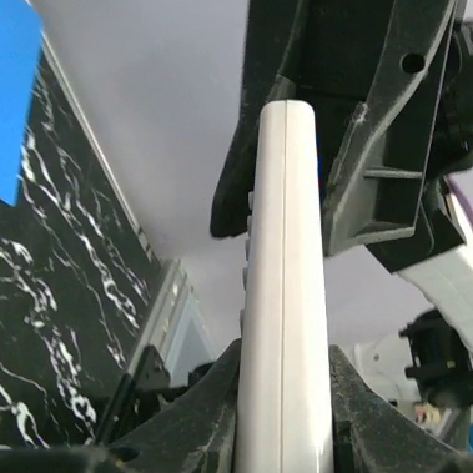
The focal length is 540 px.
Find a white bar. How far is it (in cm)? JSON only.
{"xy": [285, 464], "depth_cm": 8.4}
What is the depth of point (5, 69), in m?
0.51
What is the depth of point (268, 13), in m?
0.20
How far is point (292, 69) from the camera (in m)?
0.20
